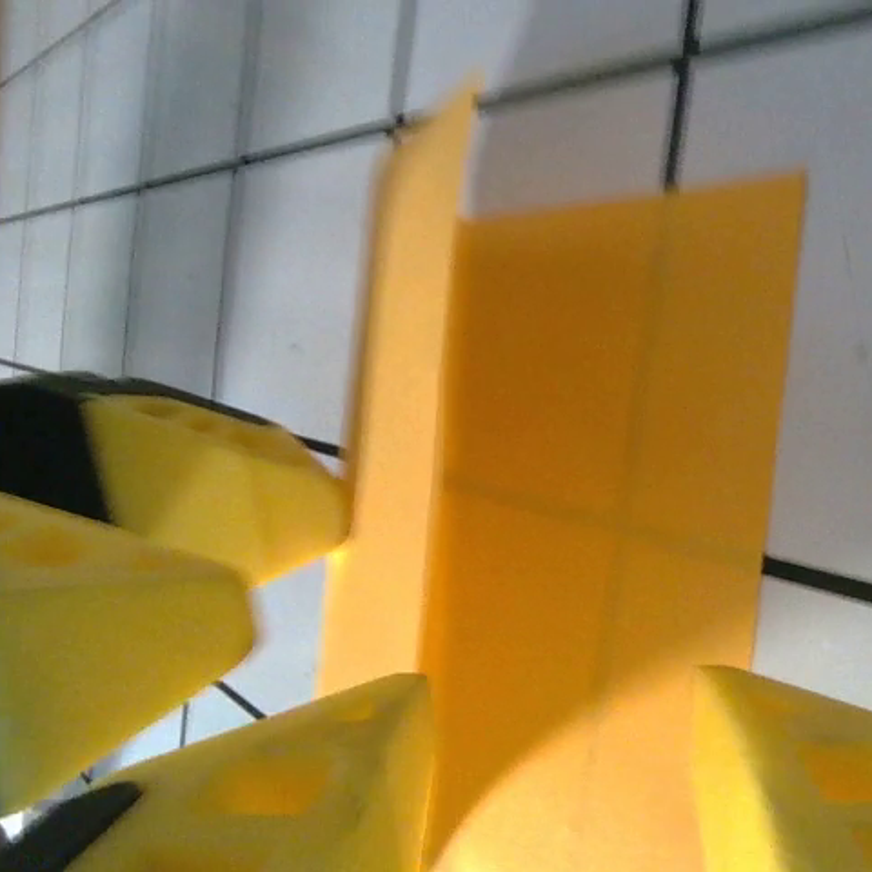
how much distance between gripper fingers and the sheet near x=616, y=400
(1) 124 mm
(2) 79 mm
(2)
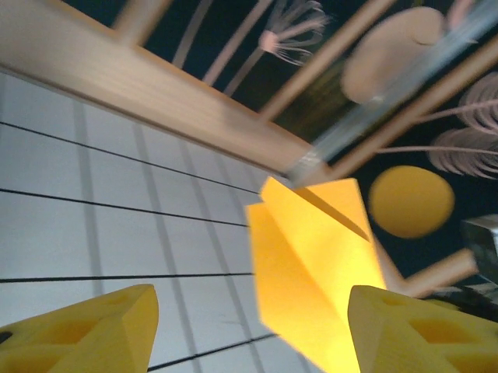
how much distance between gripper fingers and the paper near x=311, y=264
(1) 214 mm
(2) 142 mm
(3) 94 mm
(2)
